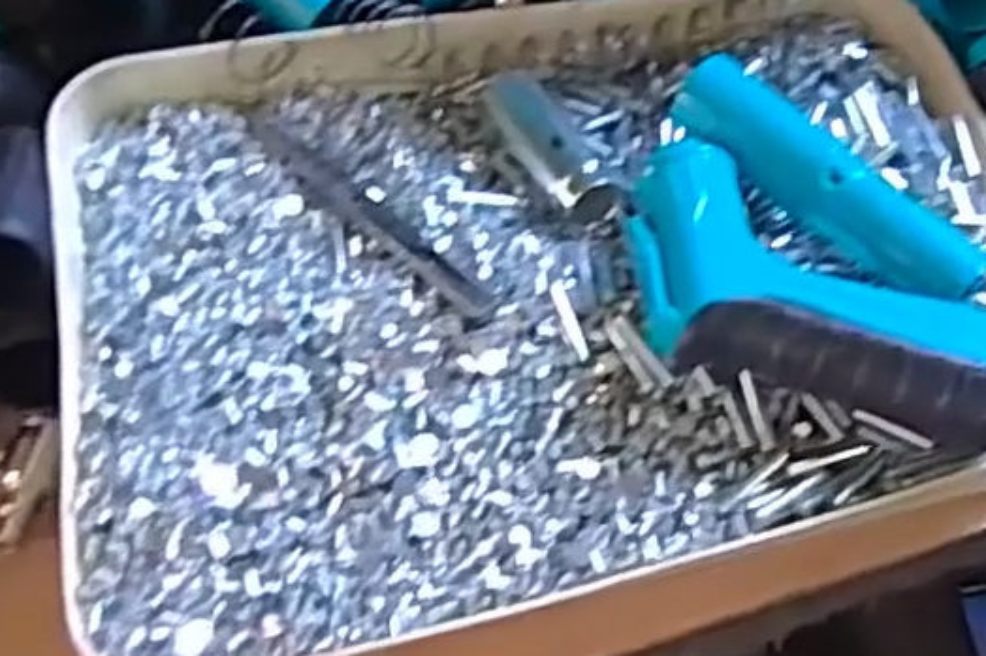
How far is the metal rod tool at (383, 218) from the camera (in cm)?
38.9
